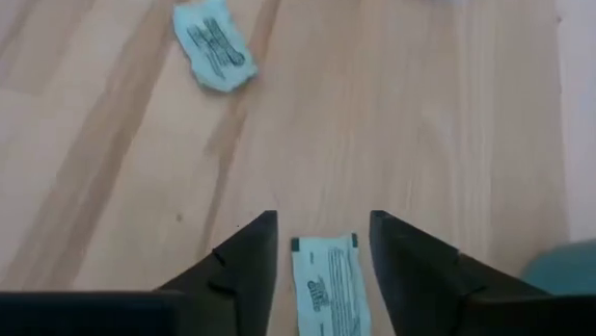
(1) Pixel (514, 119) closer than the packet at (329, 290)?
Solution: no
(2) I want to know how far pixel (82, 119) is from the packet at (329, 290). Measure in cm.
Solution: 14.0 cm
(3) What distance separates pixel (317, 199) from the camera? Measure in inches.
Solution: 6.5 in
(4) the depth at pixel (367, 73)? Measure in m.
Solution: 0.195 m
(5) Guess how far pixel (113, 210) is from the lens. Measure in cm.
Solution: 14.6 cm
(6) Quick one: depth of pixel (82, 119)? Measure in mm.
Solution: 155 mm
